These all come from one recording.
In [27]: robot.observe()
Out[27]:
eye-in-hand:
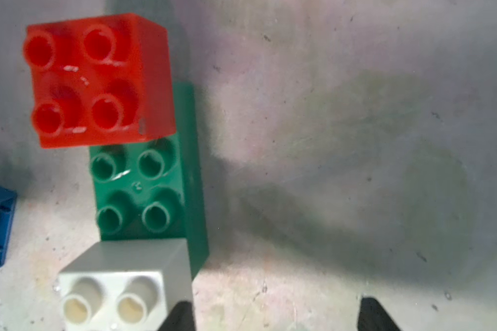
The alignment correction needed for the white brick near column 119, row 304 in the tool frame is 0.038 m left and 0.011 m up.
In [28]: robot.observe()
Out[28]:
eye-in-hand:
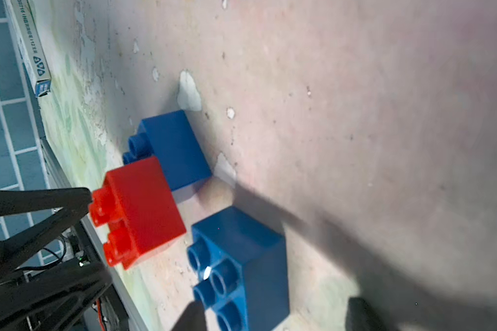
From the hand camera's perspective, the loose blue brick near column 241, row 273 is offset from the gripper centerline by 0.005 m up.
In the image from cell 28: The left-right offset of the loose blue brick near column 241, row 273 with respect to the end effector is 0.008 m left.
